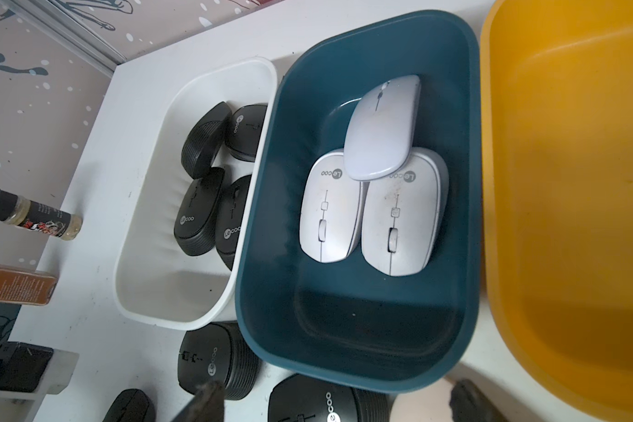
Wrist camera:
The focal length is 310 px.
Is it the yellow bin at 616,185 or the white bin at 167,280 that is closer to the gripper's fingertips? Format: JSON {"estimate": "yellow bin"}
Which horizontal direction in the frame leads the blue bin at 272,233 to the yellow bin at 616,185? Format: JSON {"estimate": "right"}
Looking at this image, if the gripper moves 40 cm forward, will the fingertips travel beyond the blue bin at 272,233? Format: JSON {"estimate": true}
